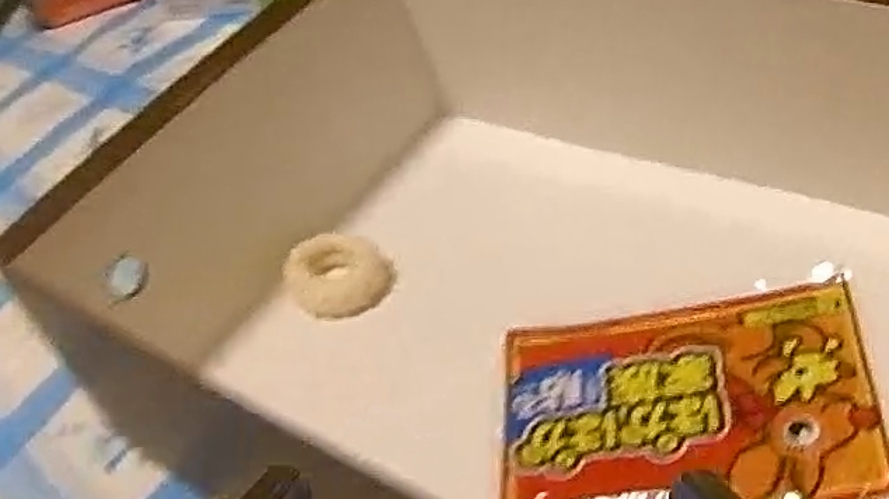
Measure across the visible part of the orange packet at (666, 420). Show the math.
True span ≈ 14.2 cm
Opposite edges: (501, 452), (875, 381)
Span in the image = sqrt((875 - 501)^2 + (452 - 381)^2) = 381 px
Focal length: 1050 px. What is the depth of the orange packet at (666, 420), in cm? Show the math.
Distance from the camera = focal length * true span / span in the image = 1050 * 14.2 / 381 = 39.1 cm
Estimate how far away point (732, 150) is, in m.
0.45
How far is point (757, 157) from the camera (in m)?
0.45
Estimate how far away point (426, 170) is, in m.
0.54
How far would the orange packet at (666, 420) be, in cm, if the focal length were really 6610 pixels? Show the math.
Distance from the camera = focal length * true span / span in the image = 6610 * 14.2 / 381 = 246.4 cm
